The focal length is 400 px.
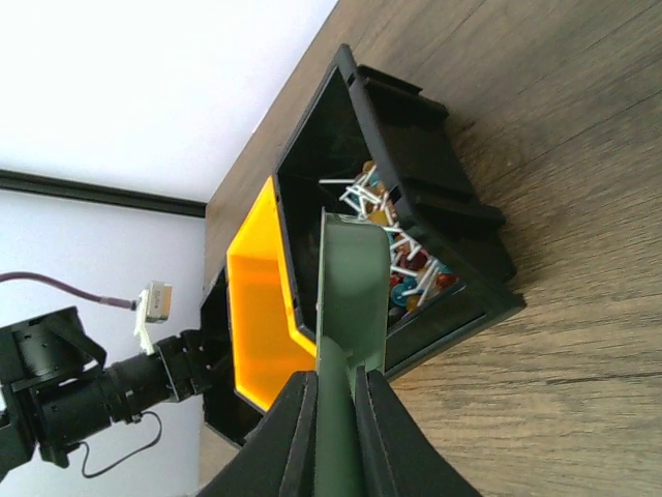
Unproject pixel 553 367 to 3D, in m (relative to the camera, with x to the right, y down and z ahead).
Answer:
(0.108, 0.057, 0.193)

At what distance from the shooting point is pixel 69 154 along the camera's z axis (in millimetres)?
717

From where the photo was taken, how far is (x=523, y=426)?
203mm

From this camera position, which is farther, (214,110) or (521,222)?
(214,110)

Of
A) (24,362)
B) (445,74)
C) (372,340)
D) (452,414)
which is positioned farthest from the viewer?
(24,362)

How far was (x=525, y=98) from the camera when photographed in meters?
0.222

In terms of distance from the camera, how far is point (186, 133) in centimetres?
68.4

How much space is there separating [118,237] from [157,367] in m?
0.505

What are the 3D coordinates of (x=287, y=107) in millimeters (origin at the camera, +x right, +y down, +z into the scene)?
(-55, -187, 534)

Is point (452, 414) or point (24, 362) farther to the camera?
point (24, 362)

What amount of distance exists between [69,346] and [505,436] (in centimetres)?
38.0

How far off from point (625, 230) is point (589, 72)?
8.0cm

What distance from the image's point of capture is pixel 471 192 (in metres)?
0.211

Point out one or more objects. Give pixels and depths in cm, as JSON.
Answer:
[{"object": "orange bin", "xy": [259, 311], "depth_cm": 38.1}]

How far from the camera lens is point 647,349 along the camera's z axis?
0.161 m

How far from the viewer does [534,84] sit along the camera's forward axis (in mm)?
219

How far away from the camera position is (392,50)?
339 mm

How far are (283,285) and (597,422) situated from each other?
0.193m
